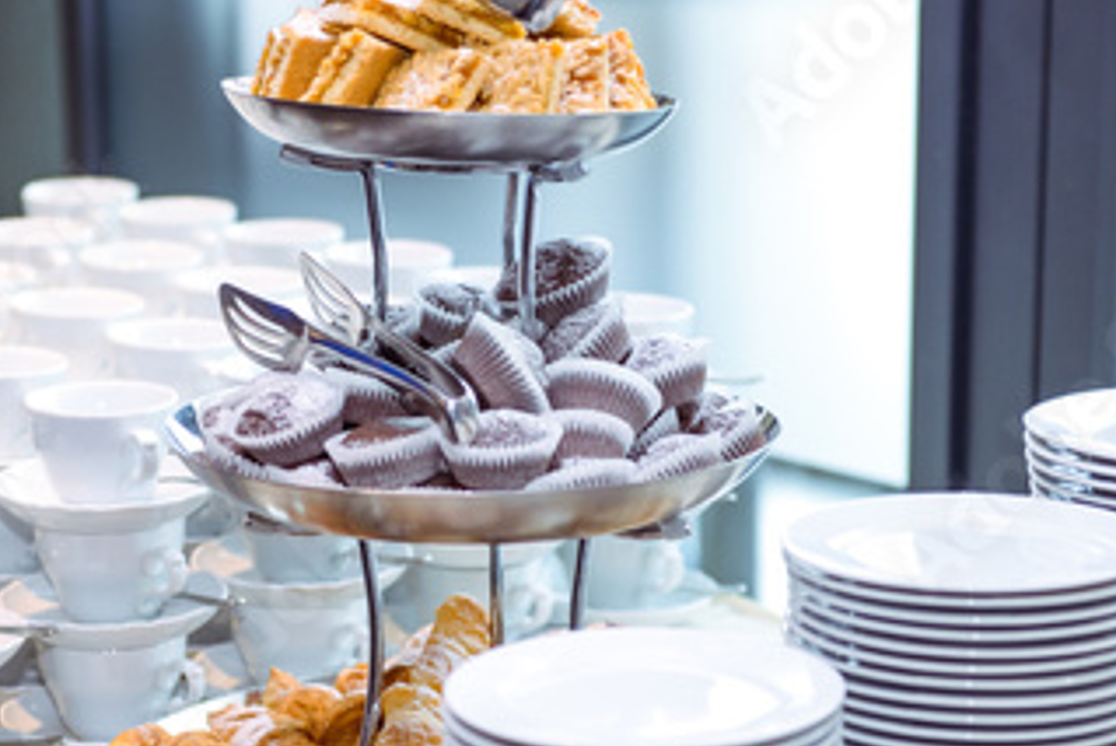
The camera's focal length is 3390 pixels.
Question: I want to know how far the silver serving tray near (467, 506) is from the camera.
A) 0.94 m
B) 6.00 m
C) 1.75 m
D) 3.24 m
Answer: C

Question: Which one is farther, camera-wise: the three-tier serving stand or the spot at (914, 103)?
A) the three-tier serving stand
B) the spot at (914, 103)
Answer: B

Question: How far does the camera sit from the white plate near (641, 691)?
A) 1.64 m
B) 3.53 m
Answer: A

Question: Which is farther from the spot the photo was taken from, the spot at (390, 131) or the spot at (1054, 78)?
A) the spot at (1054, 78)
B) the spot at (390, 131)
Answer: A

Question: At what distance from the camera does the spot at (306, 106) appear?
A) 2.72 m
B) 0.79 m
C) 1.19 m
D) 1.80 m
Answer: D

Question: If you measured straight from the white plate near (641, 691) to the silver serving tray near (467, 506) with a ruler, what would you get?
A) 0.17 m
B) 0.30 m
Answer: A

Question: What's the length of the vector from the three-tier serving stand near (456, 513) to the spot at (306, 106)?
A) 0.23 m
B) 0.11 m
C) 0.16 m
Answer: A

Question: Straight-line distance, the spot at (1054, 78) to the spot at (914, 103)?
A) 0.11 m
B) 0.06 m
C) 0.18 m
Answer: C

